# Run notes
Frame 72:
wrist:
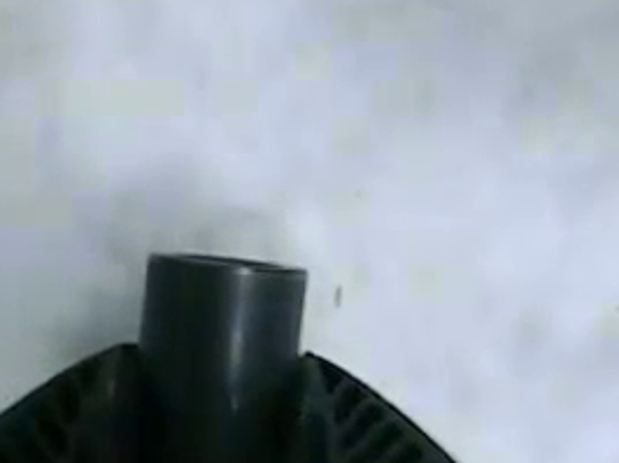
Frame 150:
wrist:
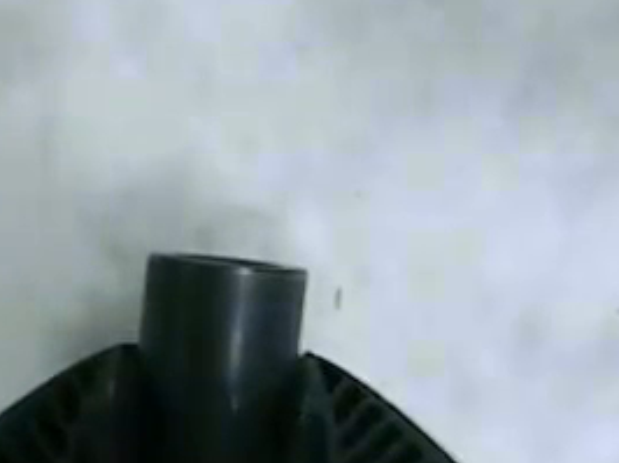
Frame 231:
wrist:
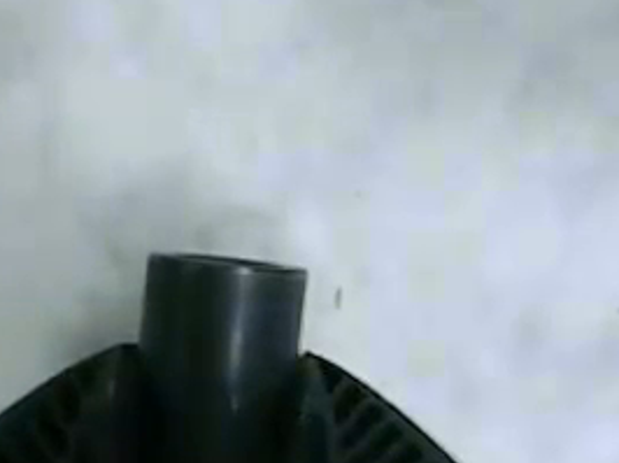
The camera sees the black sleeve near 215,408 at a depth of 11.7 cm.
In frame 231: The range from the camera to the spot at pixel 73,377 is 11.7 cm.
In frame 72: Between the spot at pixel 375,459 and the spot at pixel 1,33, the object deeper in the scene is the spot at pixel 1,33.
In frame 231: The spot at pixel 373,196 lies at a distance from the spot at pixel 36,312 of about 4.4 cm.
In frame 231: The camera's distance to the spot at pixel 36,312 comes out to 12.9 cm.
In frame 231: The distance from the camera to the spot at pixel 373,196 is 13.0 cm.
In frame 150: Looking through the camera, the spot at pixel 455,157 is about 13.0 cm away.
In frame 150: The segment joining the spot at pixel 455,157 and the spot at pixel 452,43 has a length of 1.4 cm.
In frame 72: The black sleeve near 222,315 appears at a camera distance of 11.7 cm.
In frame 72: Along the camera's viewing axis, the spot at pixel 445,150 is 13.0 cm out.
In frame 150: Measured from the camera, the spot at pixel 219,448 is 11.6 cm away.
